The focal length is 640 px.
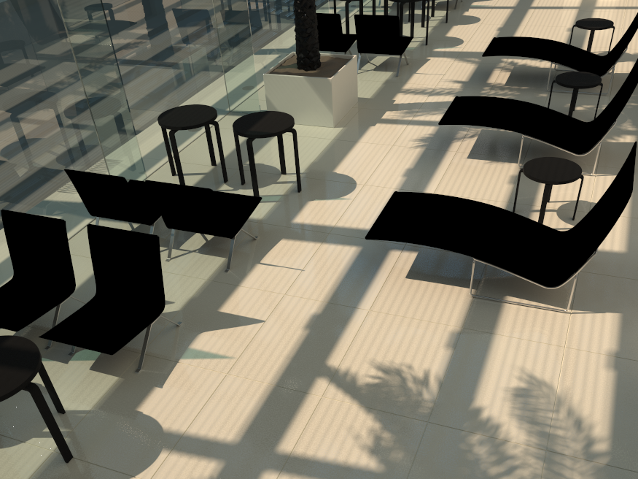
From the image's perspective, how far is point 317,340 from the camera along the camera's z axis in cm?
527

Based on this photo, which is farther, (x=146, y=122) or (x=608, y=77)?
(x=608, y=77)

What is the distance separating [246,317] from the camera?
5605mm

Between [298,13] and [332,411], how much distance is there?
239 inches

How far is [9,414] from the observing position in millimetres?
4735

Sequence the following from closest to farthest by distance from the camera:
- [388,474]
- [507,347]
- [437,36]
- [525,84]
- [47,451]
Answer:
[388,474]
[47,451]
[507,347]
[525,84]
[437,36]

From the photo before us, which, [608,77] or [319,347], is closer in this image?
[319,347]

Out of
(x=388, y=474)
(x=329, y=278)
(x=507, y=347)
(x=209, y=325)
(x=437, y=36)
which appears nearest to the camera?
(x=388, y=474)

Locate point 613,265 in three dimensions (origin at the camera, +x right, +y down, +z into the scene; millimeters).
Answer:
(2722, 243, 5950)

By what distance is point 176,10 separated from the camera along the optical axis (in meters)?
8.46

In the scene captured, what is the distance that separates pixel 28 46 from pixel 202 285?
2.70 metres

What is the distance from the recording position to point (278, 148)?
25.8ft

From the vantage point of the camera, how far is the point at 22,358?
411 centimetres

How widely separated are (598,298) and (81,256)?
5039 mm

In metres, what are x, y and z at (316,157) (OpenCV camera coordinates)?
(-0.04, -1.01, 8.39)

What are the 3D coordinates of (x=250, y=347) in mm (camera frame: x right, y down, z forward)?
(-574, 895, 5245)

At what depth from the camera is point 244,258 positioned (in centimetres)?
645

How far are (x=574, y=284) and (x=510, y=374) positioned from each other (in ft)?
3.29

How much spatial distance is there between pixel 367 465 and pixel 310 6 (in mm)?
6615

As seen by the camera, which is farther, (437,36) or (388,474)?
(437,36)

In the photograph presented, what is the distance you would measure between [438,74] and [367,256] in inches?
211

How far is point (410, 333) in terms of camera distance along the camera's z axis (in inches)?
208

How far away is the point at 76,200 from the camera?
7.07m
